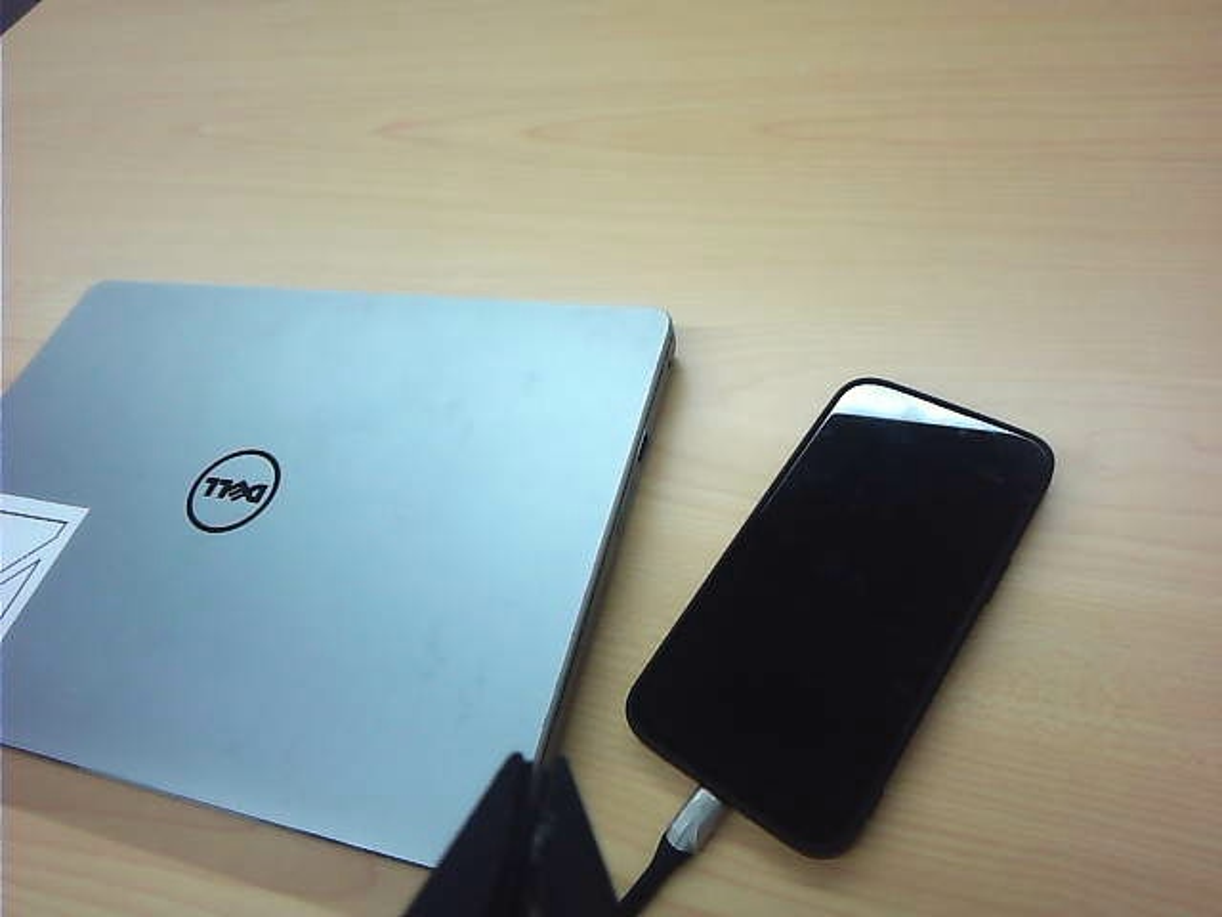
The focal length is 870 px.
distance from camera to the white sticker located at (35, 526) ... 36.9 cm
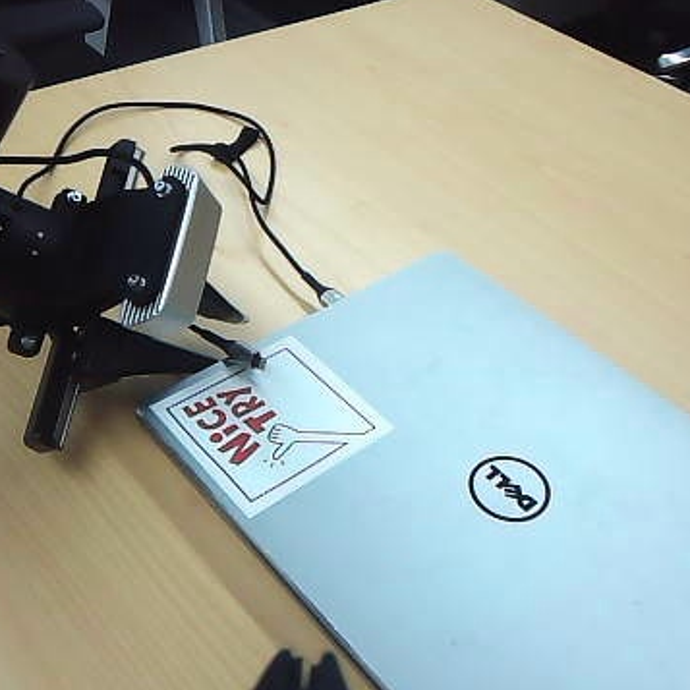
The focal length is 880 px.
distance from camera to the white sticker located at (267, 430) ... 44.7 cm
